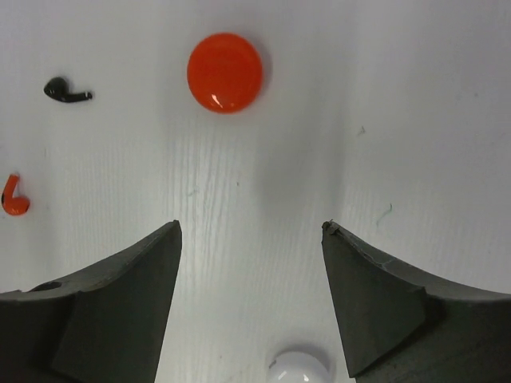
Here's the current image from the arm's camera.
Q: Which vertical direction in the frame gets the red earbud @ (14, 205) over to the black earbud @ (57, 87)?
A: up
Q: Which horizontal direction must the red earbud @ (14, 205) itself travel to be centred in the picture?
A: right
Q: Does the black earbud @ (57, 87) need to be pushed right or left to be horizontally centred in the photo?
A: right
